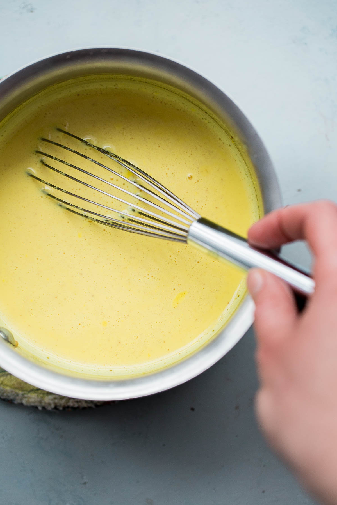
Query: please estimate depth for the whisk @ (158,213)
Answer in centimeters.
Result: 41.3
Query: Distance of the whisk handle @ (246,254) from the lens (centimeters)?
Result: 31.0
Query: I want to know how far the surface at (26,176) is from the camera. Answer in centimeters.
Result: 41.5
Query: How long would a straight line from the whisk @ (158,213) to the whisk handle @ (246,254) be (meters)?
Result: 0.119
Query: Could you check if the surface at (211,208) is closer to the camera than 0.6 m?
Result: Yes.
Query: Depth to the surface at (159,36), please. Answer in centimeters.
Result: 42.3
